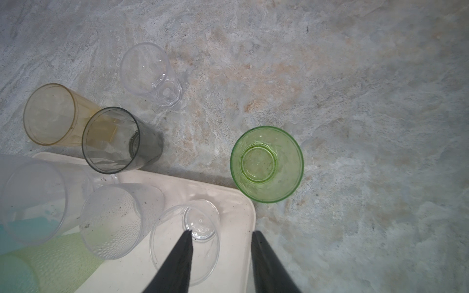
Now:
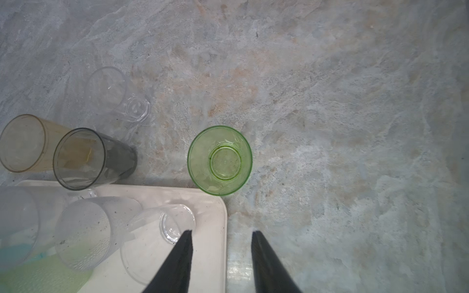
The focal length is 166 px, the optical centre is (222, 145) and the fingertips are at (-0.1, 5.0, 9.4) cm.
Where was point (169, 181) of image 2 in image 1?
[195, 174]
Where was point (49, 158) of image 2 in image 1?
[77, 134]
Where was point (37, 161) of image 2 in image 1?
[64, 135]
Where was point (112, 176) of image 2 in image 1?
[141, 163]
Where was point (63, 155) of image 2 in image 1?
[90, 132]
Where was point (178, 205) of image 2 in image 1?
[204, 201]
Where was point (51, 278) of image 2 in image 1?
[71, 260]
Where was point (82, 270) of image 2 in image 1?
[107, 258]
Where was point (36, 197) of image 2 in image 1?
[63, 175]
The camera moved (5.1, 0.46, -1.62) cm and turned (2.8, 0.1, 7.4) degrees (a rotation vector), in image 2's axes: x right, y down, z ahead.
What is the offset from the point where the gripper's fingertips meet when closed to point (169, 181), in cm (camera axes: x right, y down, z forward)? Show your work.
Same point in image 1: (195, 174)
Lens distortion: small
With the camera's turn undone = (195, 174) rotated by (-2.8, -0.1, -7.4) degrees = (199, 186)
Parallax in x = 199 - 169 = 30 px
Pixels from centre = 199 - 222 = -23 px
Depth = (focal length · move right - pixels from centre · move ahead) / parallax = (166 · 5.1 - (-23) · (-1.62)) / 30 = (846.6 - 37.26) / 30 = 809.34 / 30 = 27.0 cm
Right of the camera ≈ -8.6 cm
Down from the camera ≈ 5.4 cm
Offset = (right, down, depth) - fingertips = (-8.6, 5.4, 27.0) - (-0.1, 5.0, 9.4) = (-8.5, 0.4, 17.6) cm
Between the fingers? no
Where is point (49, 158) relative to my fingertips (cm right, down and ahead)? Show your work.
Same point in image 1: (77, 134)
Lens distortion: small
With the camera's turn undone = (77, 134) rotated by (-2.8, -0.1, -7.4) degrees = (77, 161)
Parallax in x = 77 - 49 = 28 px
Pixels from centre = 77 - 222 = -145 px
Depth = (focal length · move right - pixels from centre · move ahead) / parallax = (166 · 5.1 - (-145) · (-1.62)) / 28 = (846.6 - 234.9) / 28 = 611.7 / 28 = 21.8 cm
Right of the camera ≈ -22.9 cm
Down from the camera ≈ 1.5 cm
Offset = (right, down, depth) - fingertips = (-22.9, 1.5, 21.8) - (-0.1, 5.0, 9.4) = (-22.8, -3.5, 12.4) cm
Between the fingers? no
